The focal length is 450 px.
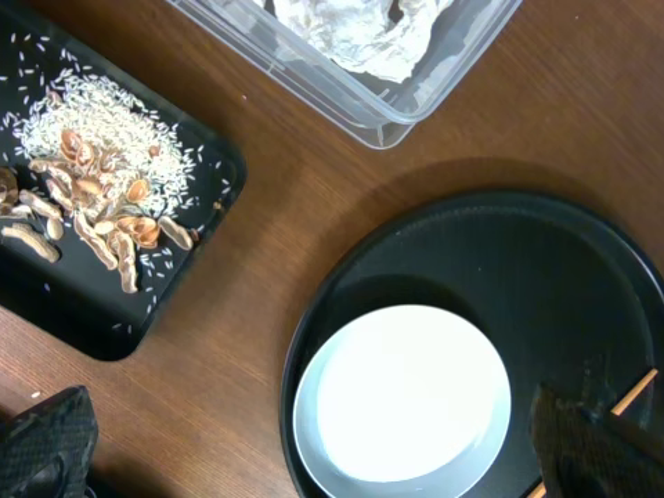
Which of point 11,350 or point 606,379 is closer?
point 11,350

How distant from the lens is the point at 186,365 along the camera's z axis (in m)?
0.366

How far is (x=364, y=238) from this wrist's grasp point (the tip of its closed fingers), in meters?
0.280

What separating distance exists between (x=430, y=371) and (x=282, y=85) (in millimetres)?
270

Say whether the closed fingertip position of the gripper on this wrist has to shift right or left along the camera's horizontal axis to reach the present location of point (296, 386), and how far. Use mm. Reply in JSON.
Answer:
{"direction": "left", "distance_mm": 25}

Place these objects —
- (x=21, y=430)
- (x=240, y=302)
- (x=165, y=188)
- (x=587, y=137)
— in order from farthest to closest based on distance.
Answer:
(x=587, y=137), (x=240, y=302), (x=165, y=188), (x=21, y=430)

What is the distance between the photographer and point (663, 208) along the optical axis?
16.33 inches

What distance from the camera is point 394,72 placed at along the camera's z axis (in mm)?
351

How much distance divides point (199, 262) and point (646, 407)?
0.430 m

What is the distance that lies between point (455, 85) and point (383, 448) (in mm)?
316

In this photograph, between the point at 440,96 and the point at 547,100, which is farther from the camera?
the point at 547,100

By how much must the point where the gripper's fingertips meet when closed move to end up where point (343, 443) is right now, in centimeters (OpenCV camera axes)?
(1.4, 13.4, 29.3)

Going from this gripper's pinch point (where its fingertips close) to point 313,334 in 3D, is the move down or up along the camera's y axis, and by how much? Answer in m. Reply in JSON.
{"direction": "down", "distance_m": 0.036}

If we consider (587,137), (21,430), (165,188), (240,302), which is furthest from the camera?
(587,137)

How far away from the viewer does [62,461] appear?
0.082 m

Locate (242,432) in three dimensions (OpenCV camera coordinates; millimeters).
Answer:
(-76, 156, 378)

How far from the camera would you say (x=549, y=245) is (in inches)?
15.68

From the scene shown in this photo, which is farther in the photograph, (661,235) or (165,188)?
(661,235)

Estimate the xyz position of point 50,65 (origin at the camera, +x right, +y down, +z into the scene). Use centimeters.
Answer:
(-20.9, -13.6, 32.4)

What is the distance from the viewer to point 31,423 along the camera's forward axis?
73mm

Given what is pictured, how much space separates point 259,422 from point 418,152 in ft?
0.867

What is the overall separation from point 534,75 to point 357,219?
19.5cm

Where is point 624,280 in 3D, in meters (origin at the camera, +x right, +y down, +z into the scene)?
(0.262, 0.028, 0.409)

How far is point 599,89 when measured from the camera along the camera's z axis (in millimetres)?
395

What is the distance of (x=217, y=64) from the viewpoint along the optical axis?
347 millimetres

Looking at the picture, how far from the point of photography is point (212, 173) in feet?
1.148

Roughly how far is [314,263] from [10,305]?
0.233m
